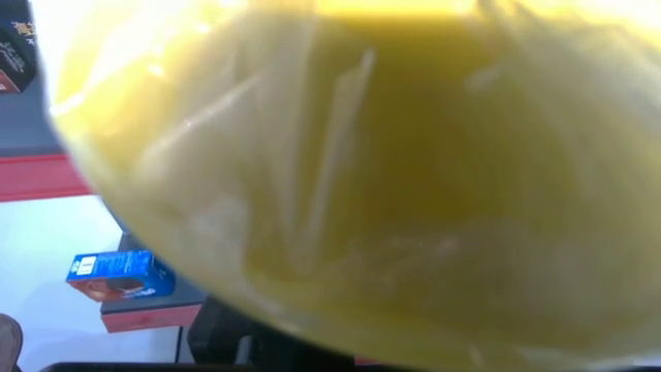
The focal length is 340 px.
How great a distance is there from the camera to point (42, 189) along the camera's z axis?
0.954ft

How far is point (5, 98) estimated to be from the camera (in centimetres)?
31.9

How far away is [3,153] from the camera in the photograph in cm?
27.6

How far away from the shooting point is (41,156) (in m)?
0.28
